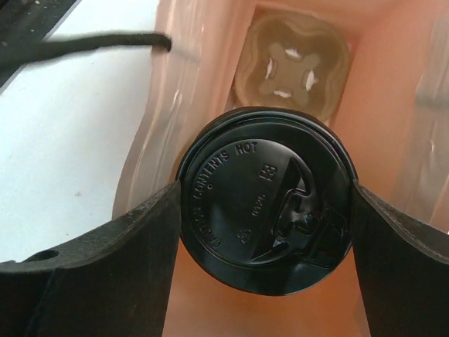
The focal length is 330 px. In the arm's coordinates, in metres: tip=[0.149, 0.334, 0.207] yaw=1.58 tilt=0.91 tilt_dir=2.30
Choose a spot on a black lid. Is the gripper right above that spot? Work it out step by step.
Black lid: pixel (267, 171)
Spot straight below the gripper: (265, 189)
Offset right in the image ≈ -0.002 m
Offset up in the image ≈ 0.010 m
Image right, in the arm's axes = (cos(yaw), sin(yaw)) = (cos(1.58), sin(1.58)) = (-0.009, 1.000)
Image up, in the arm's axes = (-sin(yaw), cos(yaw)) = (-1.000, -0.009)
Move = offset right × image right + offset up × image up = -0.002 × (-0.009, 1.000) + 0.010 × (-1.000, -0.009) = (-0.010, -0.002) m
Target = tip + move = (0.149, 0.334) + (-0.010, -0.002) = (0.139, 0.332) m
Length of the move = √((-0.010)² + (-0.002)²) = 0.010 m
Lined up (within 0.02 m)? 0.010 < 0.02, so yes
